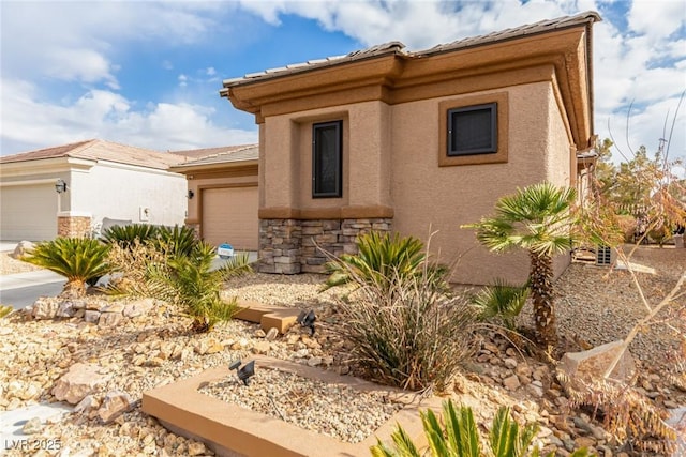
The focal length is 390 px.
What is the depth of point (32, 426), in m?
3.756
